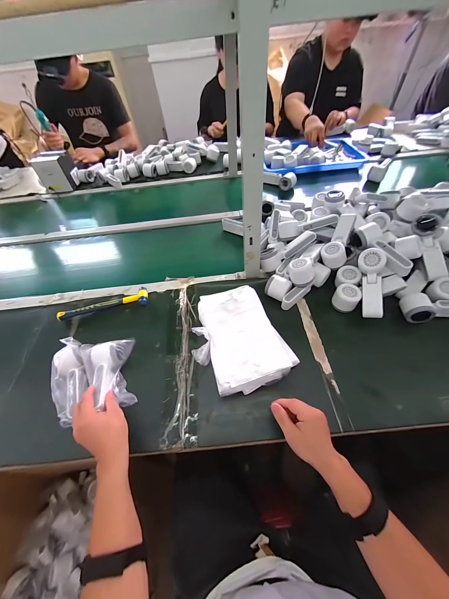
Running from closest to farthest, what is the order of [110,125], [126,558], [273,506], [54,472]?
1. [126,558]
2. [54,472]
3. [273,506]
4. [110,125]

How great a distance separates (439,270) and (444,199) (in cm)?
25.5

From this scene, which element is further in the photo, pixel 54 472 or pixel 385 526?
pixel 54 472

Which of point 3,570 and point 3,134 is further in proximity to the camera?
point 3,134

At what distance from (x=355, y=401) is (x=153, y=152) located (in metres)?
1.433

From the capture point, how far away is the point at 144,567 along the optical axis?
331mm

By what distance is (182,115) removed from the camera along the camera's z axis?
2.144 meters

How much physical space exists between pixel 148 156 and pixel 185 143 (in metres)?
0.210

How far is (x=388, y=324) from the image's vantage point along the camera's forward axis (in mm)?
612

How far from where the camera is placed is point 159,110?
2171mm

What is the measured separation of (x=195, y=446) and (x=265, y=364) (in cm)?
20.4

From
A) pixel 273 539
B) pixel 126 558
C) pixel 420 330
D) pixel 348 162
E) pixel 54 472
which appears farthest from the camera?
pixel 348 162

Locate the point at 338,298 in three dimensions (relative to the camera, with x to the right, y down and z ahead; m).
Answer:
(0.283, -0.004, 0.586)

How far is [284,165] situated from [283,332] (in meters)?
0.859

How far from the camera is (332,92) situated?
56.43 inches

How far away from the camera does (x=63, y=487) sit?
0.772 metres

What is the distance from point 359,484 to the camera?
0.370 m

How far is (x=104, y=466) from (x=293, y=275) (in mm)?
543

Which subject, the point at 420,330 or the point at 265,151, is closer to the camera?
the point at 420,330

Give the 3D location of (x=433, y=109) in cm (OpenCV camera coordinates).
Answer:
(122.5, -111.0, 138.3)

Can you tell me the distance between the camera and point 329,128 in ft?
4.371

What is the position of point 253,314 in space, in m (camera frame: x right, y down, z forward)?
(0.068, 0.035, 0.561)

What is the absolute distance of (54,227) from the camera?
169.6cm
